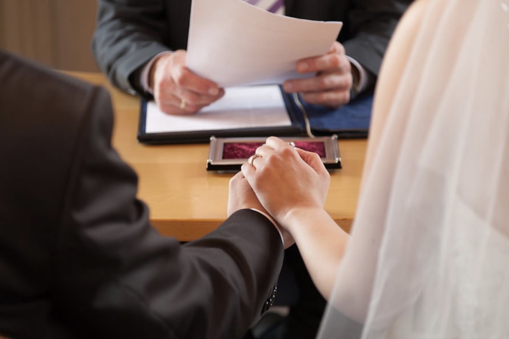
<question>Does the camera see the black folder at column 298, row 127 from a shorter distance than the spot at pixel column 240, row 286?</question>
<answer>no</answer>
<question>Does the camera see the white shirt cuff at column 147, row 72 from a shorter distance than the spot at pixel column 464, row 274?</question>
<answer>no</answer>
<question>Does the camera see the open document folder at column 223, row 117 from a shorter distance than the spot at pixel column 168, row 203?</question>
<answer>no</answer>
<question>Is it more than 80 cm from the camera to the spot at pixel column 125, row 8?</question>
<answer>yes</answer>
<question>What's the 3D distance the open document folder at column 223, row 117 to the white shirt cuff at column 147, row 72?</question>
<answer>169 mm</answer>
